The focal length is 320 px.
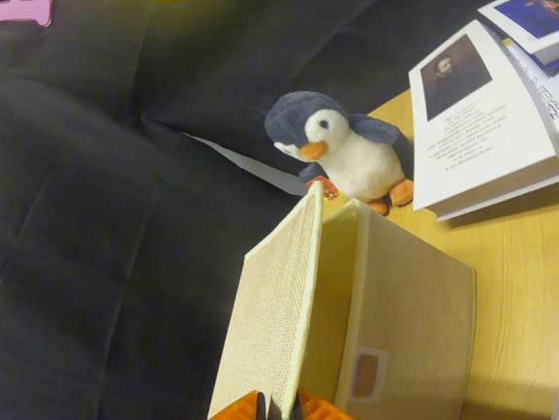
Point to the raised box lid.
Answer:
(268, 319)

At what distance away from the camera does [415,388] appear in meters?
0.171

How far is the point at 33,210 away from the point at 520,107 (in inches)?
42.23

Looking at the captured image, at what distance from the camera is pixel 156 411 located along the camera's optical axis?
0.707m

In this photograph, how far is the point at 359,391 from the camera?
147mm

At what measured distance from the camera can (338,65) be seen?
1.945 feet

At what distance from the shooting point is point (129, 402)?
68.5cm

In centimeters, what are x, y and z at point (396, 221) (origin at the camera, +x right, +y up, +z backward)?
(16.5, -1.4, -42.9)

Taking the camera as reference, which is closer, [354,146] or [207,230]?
[354,146]

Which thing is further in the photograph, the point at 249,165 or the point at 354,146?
the point at 249,165

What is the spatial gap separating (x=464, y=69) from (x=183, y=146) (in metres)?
0.848

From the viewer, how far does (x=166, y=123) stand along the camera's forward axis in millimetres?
957

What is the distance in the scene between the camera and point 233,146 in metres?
1.004

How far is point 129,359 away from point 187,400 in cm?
23.0

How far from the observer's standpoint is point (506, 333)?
0.209 meters

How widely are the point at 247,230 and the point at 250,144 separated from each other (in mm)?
308

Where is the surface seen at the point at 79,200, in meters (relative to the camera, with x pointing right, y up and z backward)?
(-0.582, 0.059, -0.808)

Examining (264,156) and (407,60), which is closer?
(407,60)
